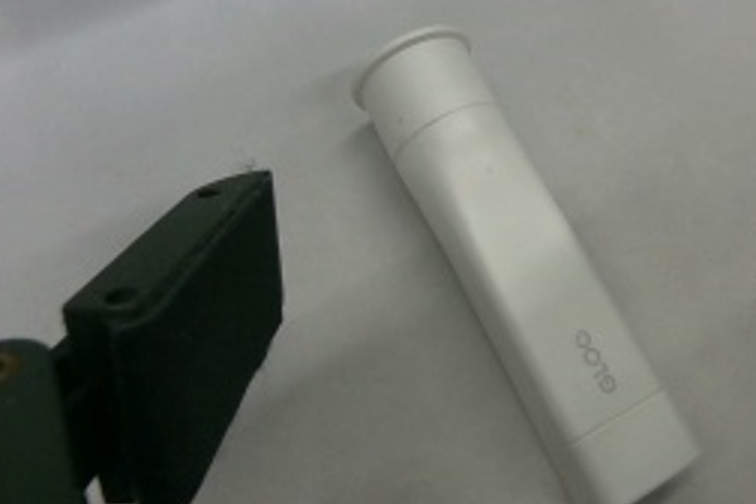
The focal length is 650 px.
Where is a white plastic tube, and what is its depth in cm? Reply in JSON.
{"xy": [514, 250], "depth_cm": 11.1}
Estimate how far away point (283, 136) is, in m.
0.140
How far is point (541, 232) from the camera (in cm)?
11.3
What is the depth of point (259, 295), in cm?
8.7
